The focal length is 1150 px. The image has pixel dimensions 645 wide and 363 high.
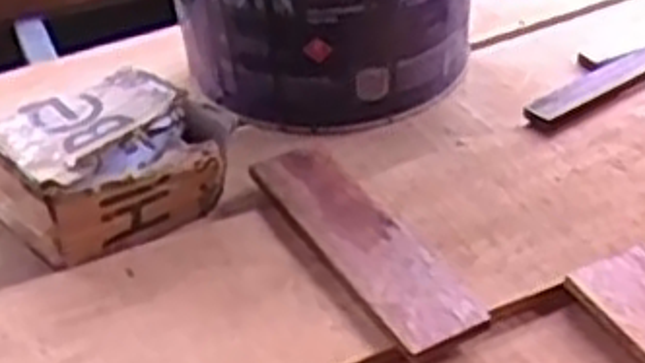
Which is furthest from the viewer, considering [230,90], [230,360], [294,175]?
[230,90]

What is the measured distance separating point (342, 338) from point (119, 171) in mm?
203

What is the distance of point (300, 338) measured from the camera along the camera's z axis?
79.1cm

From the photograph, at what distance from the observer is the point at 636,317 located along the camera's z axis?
0.76m

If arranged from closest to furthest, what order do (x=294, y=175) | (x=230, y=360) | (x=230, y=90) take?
1. (x=230, y=360)
2. (x=294, y=175)
3. (x=230, y=90)

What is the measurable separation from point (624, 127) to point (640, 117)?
0.79 inches

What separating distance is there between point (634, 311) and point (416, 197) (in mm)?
202

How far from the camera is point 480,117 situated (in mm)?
993

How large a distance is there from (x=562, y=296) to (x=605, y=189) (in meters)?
0.12

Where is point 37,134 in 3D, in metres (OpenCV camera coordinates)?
(-0.207, -0.034, 0.866)

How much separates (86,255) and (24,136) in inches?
3.88

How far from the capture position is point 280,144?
0.97 metres

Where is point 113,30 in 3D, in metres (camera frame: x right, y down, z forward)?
(-0.209, -0.153, 1.189)

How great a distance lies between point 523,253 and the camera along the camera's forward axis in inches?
33.00

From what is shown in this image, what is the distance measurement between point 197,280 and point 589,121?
354 mm

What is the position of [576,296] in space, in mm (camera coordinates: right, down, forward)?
(178, 81, 799)

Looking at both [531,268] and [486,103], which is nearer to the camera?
[531,268]

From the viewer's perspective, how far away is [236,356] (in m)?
0.78

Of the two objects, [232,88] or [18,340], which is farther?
[232,88]

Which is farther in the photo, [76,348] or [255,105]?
[255,105]

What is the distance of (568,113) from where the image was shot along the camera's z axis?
95.4 cm

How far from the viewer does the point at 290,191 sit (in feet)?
2.94

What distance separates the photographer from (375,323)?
78.4cm
